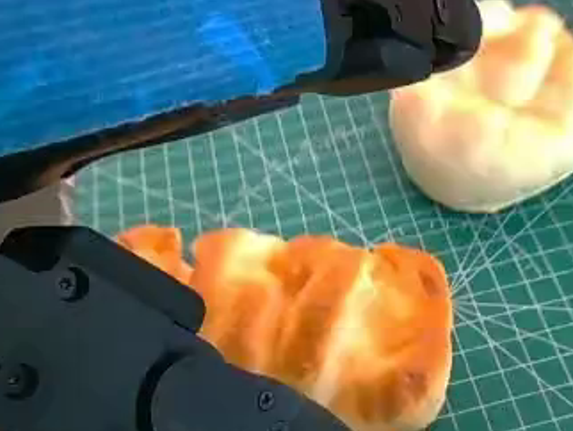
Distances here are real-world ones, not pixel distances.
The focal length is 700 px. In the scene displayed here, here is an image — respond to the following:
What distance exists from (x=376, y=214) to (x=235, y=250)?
0.08 metres

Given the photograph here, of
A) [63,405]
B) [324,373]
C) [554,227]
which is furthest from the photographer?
[554,227]

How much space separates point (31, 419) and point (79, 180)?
0.736 feet

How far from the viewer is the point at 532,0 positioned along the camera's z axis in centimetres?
32.7

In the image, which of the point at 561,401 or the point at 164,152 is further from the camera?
the point at 164,152

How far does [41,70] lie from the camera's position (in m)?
0.06

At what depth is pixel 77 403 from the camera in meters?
0.09

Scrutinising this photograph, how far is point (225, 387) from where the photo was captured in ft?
0.33

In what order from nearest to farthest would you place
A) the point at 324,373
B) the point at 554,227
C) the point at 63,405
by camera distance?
1. the point at 63,405
2. the point at 324,373
3. the point at 554,227

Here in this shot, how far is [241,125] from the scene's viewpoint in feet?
0.99

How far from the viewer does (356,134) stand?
290 millimetres

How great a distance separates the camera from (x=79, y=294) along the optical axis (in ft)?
0.29

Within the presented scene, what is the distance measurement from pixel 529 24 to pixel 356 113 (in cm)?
8.0

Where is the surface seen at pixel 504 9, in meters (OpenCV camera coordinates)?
(0.079, -0.074, 0.253)

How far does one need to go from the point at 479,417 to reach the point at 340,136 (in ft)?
0.43

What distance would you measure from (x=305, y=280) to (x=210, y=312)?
27 mm

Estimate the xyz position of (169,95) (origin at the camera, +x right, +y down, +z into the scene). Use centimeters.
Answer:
(-1.1, -1.1, 6.7)

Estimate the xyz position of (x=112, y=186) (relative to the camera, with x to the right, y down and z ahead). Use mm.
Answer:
(-70, -11, 291)

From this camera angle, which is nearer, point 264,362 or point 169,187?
point 264,362

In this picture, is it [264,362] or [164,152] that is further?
[164,152]

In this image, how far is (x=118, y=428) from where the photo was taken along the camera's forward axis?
0.09 metres

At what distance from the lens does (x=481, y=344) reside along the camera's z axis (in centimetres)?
22.2
